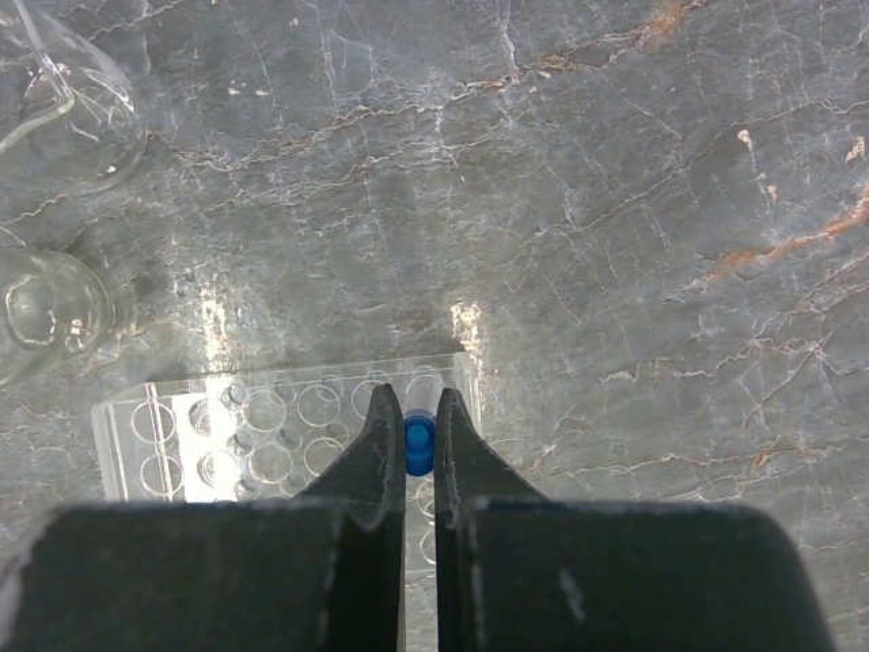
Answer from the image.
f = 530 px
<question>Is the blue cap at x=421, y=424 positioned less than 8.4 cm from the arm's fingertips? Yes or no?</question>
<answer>Yes.</answer>
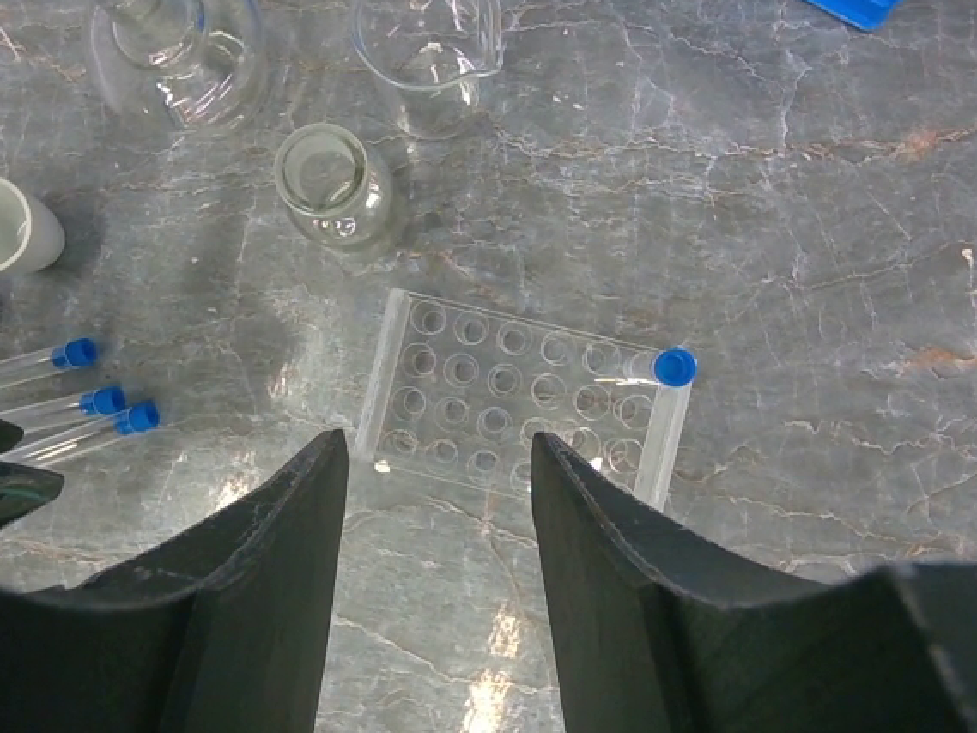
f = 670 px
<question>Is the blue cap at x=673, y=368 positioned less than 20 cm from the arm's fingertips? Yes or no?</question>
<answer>Yes.</answer>
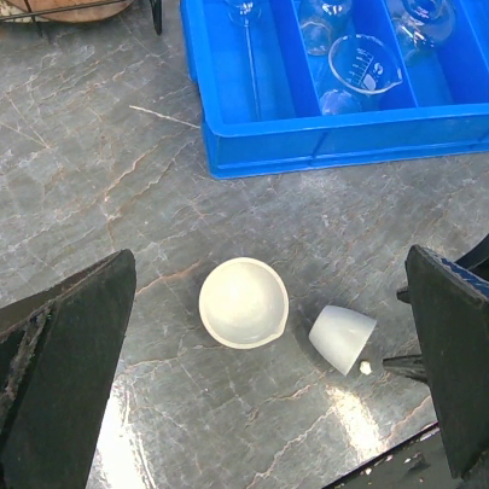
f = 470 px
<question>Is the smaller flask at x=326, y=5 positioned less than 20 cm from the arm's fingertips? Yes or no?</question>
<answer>No.</answer>
